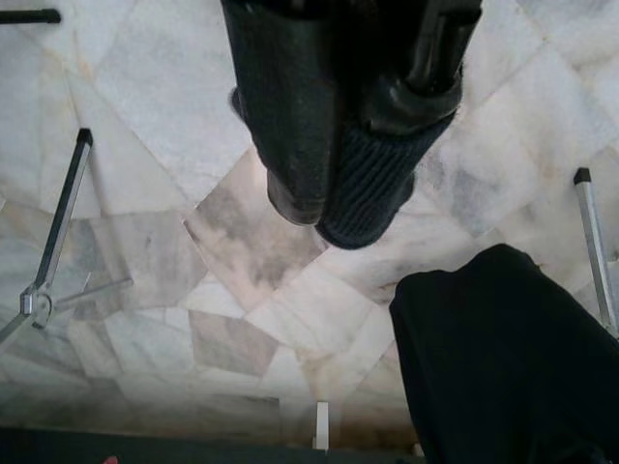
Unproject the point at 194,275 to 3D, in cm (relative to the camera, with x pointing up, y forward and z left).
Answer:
(-10.4, 102.9, 31.1)

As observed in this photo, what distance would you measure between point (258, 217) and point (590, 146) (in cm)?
73.8

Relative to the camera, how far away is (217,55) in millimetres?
727

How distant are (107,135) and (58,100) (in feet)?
0.361

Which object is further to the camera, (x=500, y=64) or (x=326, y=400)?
(x=326, y=400)

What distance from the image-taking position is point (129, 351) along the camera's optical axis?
1.212m

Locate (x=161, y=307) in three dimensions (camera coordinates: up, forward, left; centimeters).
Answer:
(-20.3, 110.0, 43.0)

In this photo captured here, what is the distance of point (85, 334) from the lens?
1.174 meters

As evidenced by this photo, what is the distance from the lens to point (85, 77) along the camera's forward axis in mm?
755

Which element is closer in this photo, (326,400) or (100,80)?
(100,80)

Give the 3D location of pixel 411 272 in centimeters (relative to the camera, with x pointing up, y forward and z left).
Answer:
(-9.1, 100.2, -25.8)

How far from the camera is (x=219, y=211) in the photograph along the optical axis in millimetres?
917

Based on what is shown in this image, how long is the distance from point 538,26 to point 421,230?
1.502 ft

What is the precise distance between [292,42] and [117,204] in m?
0.948

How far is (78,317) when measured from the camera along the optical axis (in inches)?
44.63

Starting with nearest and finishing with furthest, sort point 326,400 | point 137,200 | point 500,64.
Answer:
point 500,64 → point 137,200 → point 326,400

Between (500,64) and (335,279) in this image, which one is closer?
(500,64)

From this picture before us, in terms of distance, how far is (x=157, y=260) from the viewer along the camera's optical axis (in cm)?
100.5

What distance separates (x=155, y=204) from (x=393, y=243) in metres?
0.578

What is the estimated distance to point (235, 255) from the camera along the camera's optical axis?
98.7 centimetres

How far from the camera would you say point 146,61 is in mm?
735

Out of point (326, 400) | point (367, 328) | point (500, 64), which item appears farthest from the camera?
point (326, 400)

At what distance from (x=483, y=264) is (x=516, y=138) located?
0.898 ft
